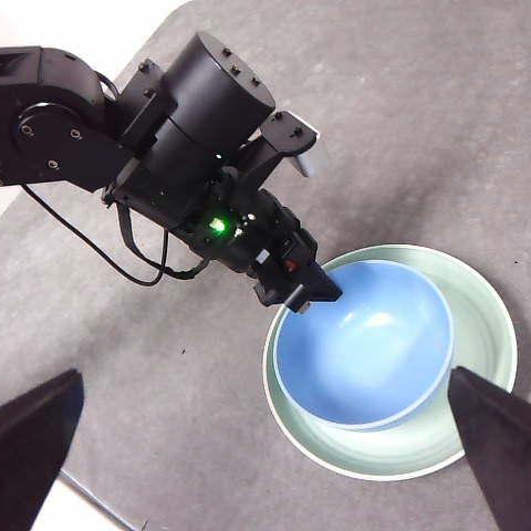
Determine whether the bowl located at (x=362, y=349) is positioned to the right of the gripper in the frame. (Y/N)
Y
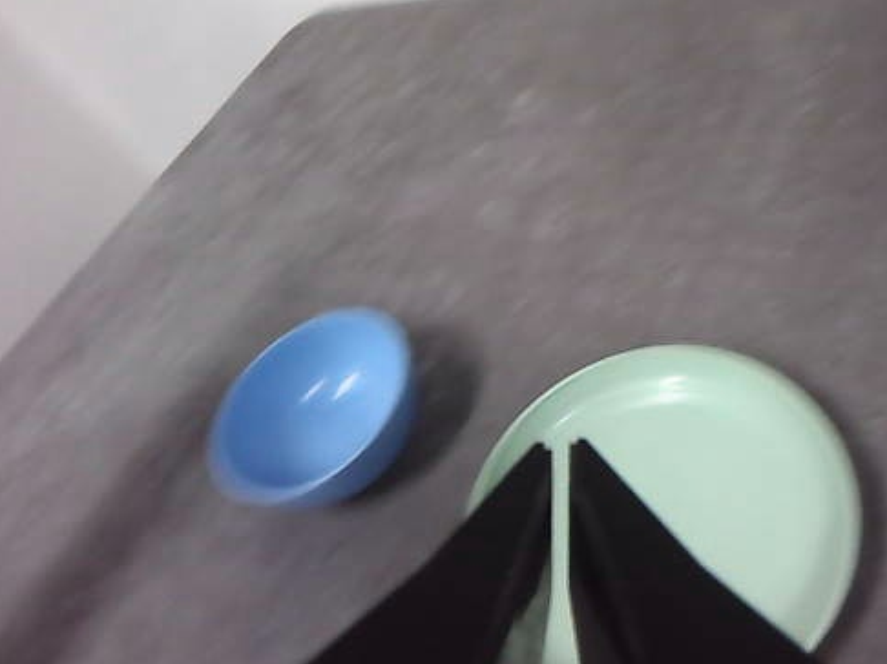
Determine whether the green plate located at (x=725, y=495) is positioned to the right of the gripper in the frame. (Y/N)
Y
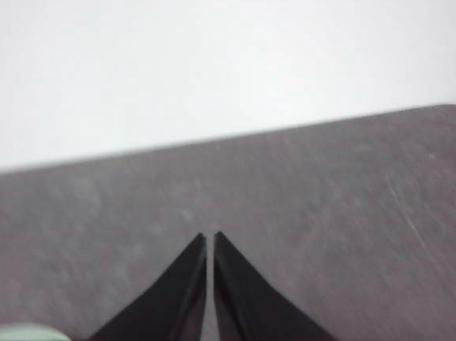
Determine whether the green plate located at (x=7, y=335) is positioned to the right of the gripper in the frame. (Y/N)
N
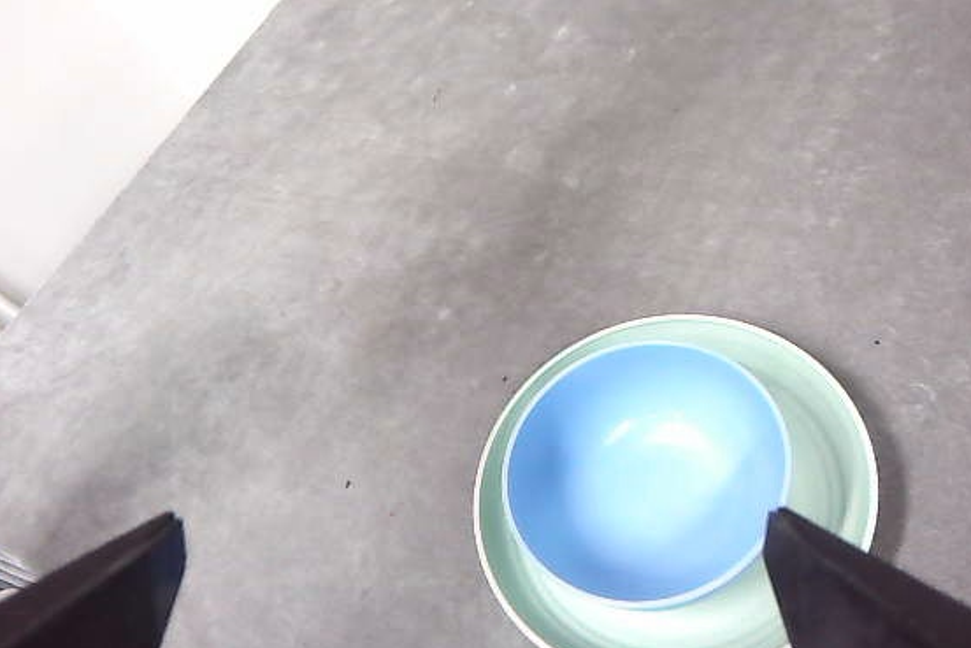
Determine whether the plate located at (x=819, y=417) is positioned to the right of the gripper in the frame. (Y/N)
Y
